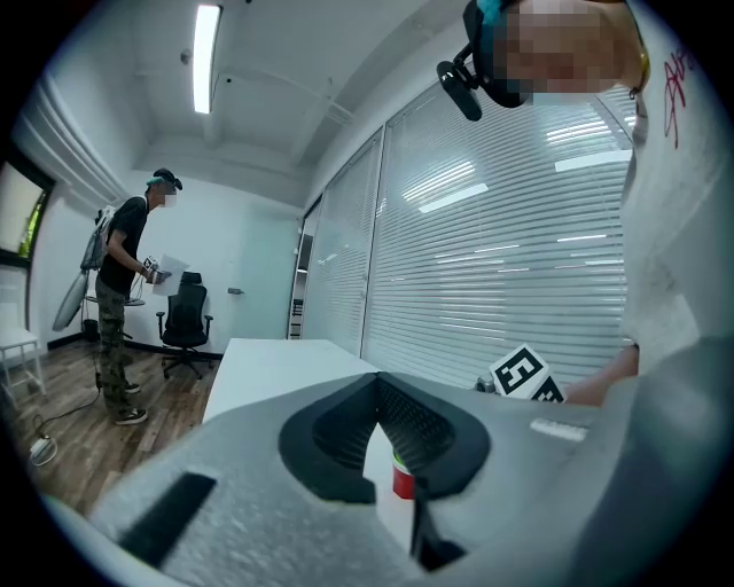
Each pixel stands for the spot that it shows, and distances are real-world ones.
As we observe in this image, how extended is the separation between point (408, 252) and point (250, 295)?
2.525m

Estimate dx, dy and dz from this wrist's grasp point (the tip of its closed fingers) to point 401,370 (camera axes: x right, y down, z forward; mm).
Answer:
(106, 282, 568)

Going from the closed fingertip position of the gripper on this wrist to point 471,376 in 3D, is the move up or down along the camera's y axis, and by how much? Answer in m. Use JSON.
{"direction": "down", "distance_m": 0.214}

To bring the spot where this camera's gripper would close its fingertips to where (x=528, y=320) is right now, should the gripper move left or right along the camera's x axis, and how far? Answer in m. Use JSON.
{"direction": "right", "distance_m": 0.407}

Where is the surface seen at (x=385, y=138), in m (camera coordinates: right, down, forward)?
(0.083, -1.126, 1.027)

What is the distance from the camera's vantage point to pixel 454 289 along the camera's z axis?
0.566 metres

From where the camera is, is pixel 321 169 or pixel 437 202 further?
pixel 321 169

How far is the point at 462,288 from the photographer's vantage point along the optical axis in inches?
21.38

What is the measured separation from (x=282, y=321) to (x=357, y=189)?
2266mm

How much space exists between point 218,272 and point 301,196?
73.42 inches

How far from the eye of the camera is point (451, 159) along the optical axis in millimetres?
612

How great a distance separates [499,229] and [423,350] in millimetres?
493

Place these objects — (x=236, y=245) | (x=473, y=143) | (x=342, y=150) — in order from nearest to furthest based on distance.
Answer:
1. (x=473, y=143)
2. (x=342, y=150)
3. (x=236, y=245)

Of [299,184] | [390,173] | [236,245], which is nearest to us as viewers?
[390,173]

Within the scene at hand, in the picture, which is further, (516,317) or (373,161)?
(373,161)

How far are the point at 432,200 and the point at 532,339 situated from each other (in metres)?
0.638

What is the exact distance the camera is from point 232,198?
2055 mm

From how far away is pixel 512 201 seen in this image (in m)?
0.426

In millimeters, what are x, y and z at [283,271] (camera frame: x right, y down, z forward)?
(-1456, -315, 2581)

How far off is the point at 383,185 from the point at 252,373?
45.46 inches

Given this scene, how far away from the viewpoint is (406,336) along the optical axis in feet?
2.279

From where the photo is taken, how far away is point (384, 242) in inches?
34.91

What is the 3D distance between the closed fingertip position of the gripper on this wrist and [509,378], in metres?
0.177

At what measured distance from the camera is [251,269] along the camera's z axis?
2282 millimetres

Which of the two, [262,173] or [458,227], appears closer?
[458,227]

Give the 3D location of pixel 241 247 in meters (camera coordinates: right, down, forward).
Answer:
(-1.998, -0.657, 2.181)

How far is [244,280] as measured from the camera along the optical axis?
7.274 feet
